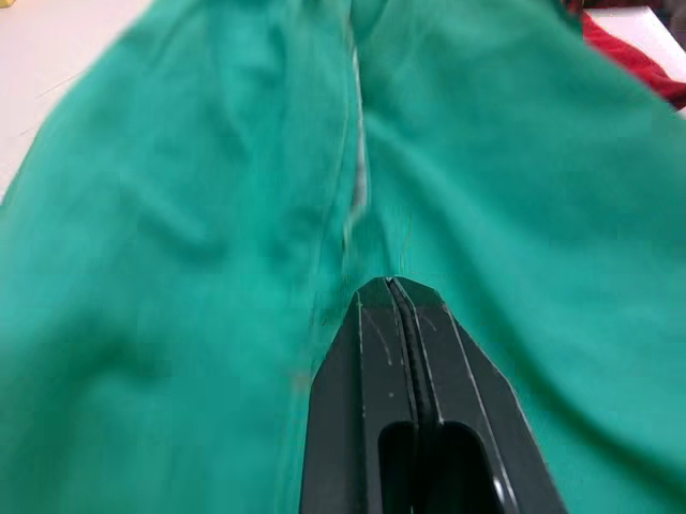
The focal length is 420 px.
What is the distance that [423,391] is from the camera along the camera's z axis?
0.062m

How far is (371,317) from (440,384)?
0.053 feet

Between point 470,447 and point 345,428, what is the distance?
17mm

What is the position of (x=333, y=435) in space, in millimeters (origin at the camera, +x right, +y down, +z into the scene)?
(-1, 24, 56)

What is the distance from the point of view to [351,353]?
0.220ft

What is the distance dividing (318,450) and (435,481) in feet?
0.064

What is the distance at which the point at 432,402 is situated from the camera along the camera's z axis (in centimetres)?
6.0

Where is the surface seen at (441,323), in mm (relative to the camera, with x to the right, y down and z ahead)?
(17, 12, 72)

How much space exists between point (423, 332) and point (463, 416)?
0.60 inches

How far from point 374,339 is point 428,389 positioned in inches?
0.44

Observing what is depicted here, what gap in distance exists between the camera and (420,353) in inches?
2.61

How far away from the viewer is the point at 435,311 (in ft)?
0.245

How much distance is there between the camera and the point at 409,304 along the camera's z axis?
0.076 metres

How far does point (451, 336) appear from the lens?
0.069 metres

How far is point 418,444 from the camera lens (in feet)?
0.194

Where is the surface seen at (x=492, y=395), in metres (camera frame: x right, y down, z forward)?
(0.022, 0.021, 0.062)

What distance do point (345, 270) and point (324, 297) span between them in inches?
0.45

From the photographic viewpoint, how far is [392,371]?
63 mm
